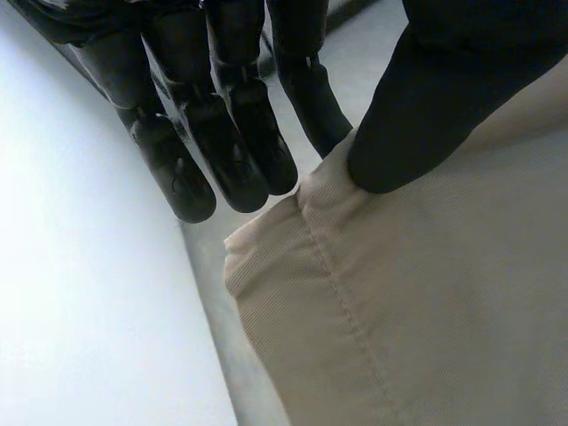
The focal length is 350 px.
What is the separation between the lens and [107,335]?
481 millimetres

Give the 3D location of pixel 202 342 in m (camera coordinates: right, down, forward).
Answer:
(-0.171, 0.263, 0.724)

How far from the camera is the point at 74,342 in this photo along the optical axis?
0.423 m

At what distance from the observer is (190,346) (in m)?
0.669

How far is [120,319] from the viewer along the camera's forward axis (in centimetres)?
52.1

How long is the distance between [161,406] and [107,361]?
4.48 inches

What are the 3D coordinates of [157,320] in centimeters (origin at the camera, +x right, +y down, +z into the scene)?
(-22.6, 18.7, 61.7)

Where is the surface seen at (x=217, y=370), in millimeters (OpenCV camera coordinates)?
(-137, 317, 710)

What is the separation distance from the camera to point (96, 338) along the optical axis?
18.15 inches

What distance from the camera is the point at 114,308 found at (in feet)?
1.709

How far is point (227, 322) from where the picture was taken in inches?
30.06

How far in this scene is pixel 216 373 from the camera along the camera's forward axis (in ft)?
2.297

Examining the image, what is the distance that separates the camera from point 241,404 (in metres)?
0.670
